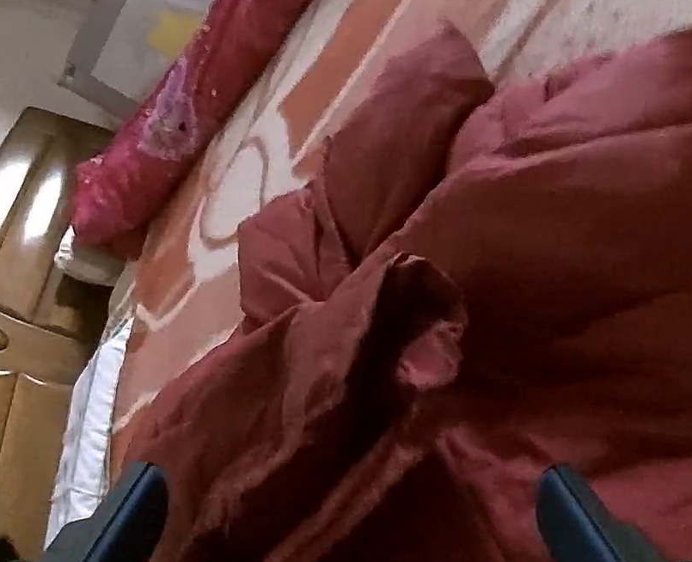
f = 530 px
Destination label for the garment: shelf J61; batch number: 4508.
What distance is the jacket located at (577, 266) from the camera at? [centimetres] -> 13.9
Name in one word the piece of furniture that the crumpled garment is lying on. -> Bed
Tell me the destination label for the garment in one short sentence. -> The garment should go to shelf J61.
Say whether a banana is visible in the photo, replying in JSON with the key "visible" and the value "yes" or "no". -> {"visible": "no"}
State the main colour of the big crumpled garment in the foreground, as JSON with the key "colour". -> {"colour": "dark red"}
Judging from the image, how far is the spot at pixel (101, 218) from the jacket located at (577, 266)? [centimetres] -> 126.3
